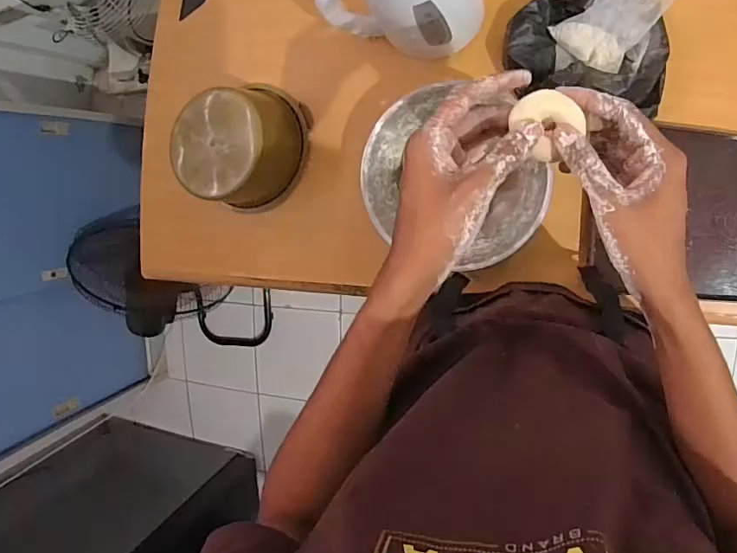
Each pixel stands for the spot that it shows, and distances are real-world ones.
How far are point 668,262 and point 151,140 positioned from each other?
0.835 m

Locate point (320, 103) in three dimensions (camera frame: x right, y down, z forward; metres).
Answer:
(-0.078, -0.262, 0.782)

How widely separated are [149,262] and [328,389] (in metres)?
0.657

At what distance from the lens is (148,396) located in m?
1.723

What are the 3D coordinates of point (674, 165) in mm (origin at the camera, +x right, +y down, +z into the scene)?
(191, -73, 292)

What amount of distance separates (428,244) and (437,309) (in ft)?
0.798

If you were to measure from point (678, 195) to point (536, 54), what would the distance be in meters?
0.427

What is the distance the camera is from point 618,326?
44.6cm

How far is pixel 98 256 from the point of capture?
4.406ft

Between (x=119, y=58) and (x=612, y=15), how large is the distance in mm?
1480

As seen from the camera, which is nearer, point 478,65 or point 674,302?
point 674,302

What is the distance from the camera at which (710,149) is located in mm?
616

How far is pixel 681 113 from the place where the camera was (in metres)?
0.615

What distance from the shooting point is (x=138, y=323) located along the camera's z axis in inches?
56.32

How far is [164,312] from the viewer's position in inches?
55.13

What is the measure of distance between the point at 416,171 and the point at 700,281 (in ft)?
1.777

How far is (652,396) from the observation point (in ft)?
1.261

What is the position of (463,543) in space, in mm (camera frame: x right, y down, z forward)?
(44, 136, 245)

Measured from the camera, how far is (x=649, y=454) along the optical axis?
0.333 metres
